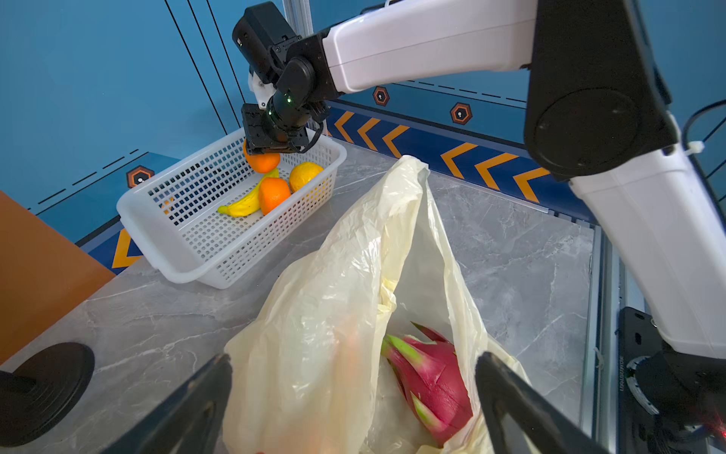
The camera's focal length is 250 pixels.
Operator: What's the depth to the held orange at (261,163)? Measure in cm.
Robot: 47.0 cm, roughly.
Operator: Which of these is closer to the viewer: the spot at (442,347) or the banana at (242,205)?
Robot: The spot at (442,347), it seems.
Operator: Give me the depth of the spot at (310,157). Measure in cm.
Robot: I'd estimate 56.0 cm.
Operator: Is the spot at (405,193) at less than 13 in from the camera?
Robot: yes
